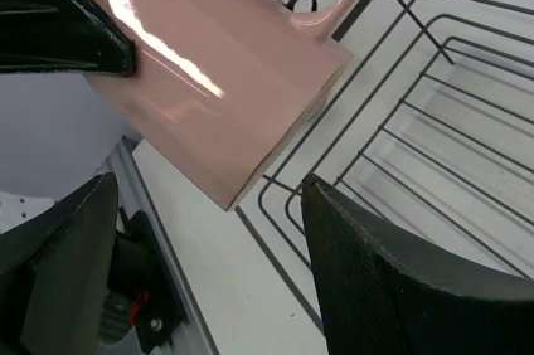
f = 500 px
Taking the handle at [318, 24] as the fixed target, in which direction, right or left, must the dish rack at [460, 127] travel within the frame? left
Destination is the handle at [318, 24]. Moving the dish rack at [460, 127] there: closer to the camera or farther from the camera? closer
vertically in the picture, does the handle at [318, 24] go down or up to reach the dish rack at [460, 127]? down
